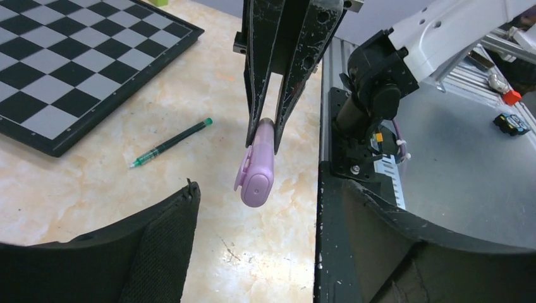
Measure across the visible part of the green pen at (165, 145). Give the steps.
True span ≈ 11.9 cm
Edge pixels: (129, 167), (210, 119)
Apparent span = √((210 − 129)² + (167 − 119)²) = 94 px
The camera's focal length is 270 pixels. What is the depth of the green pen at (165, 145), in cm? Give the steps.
Depth = focal length × true span ÷ apparent span = 270 × 11.9 ÷ 94 = 34.2 cm
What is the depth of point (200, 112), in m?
0.386
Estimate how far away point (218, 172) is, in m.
0.335
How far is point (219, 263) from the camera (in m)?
0.272
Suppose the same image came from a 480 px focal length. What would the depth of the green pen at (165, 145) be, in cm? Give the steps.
Depth = focal length × true span ÷ apparent span = 480 × 11.9 ÷ 94 = 60.8 cm
